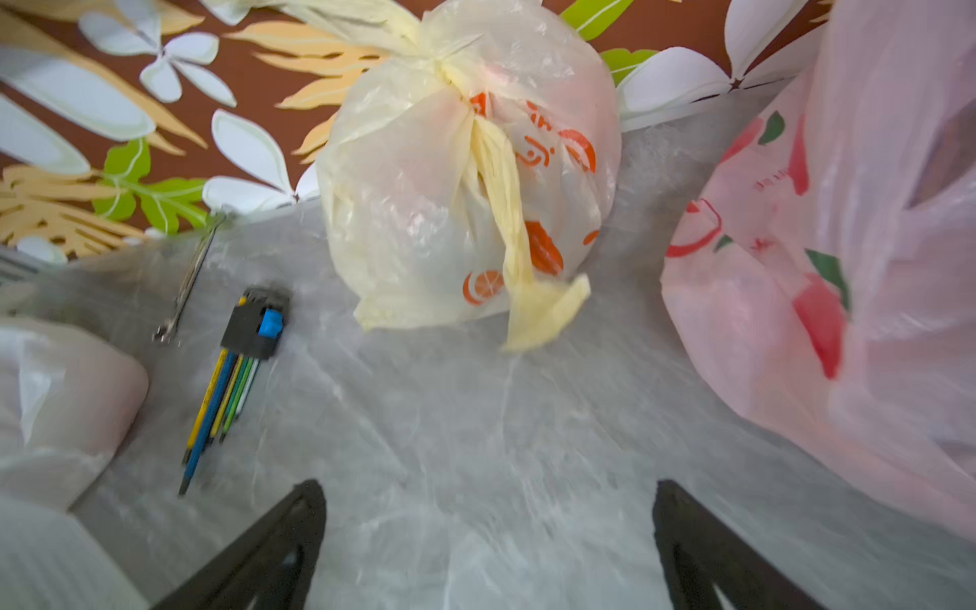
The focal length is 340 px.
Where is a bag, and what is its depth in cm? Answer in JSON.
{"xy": [469, 161], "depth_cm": 20.5}
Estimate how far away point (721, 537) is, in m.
0.072
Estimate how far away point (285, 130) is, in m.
0.358
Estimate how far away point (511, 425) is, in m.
0.252
